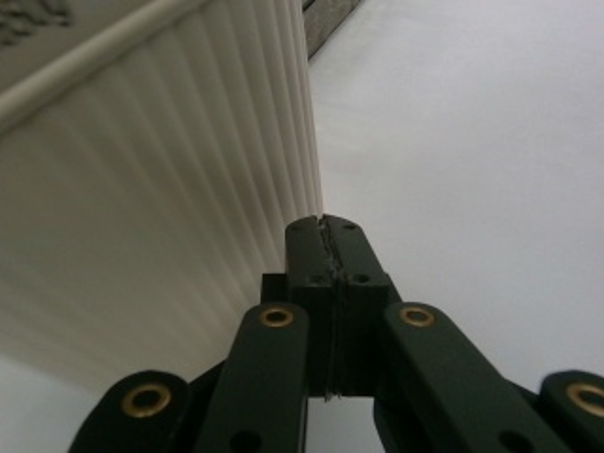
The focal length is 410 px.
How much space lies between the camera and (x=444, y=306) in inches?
5.72

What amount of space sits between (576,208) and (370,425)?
0.114m

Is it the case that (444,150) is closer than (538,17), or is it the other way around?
(444,150)

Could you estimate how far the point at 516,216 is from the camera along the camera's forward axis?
16.2 centimetres

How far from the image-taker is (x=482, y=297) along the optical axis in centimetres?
14.6

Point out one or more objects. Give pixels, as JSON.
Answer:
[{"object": "bottle wall", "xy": [119, 216]}]

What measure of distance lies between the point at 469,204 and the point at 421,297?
1.81 inches

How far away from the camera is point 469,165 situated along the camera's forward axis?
0.179 metres

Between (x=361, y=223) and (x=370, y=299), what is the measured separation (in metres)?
0.092

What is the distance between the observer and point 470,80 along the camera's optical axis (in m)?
0.208

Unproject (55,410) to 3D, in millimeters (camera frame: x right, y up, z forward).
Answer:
(-86, -64, 138)

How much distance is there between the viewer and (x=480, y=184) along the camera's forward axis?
0.173 m

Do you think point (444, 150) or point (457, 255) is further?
point (444, 150)

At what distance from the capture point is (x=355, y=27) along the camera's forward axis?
24.4cm

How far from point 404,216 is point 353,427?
82 mm

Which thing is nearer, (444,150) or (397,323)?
(397,323)

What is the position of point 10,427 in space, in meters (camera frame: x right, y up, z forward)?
(-0.101, -0.070, 0.137)

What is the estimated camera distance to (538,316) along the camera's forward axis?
140 millimetres
